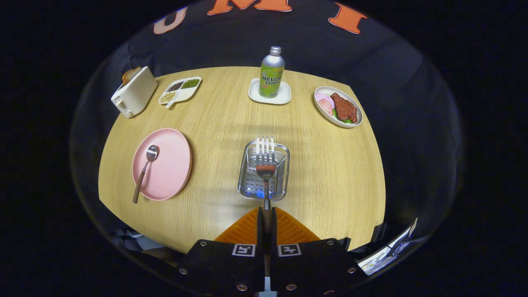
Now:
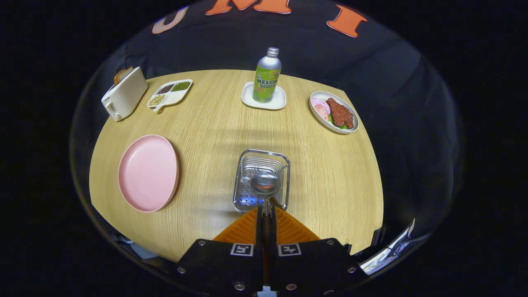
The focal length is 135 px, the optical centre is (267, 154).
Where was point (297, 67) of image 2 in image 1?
[301, 63]
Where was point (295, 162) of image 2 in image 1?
[299, 154]
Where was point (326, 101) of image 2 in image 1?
[331, 96]
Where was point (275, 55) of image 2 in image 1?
[278, 54]
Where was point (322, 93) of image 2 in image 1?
[327, 88]
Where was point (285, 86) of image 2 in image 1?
[290, 82]
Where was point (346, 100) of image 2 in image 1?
[351, 94]
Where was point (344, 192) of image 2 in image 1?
[345, 185]
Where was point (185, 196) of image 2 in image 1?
[196, 185]
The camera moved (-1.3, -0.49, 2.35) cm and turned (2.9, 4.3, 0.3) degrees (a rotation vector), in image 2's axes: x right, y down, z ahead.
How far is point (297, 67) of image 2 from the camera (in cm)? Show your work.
Match in image 1: (301, 63)
Lens distortion: too large to triangulate
Depth ≈ 50.1 cm
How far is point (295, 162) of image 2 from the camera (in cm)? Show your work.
Match in image 1: (299, 154)
Lens distortion: small
Corrected for the turn = (299, 154) rotated by (-2.9, -4.3, -0.3) degrees = (289, 161)
Disparity in x = 289 - 295 = -6 px, too small to triangulate
Depth ≈ 31.2 cm
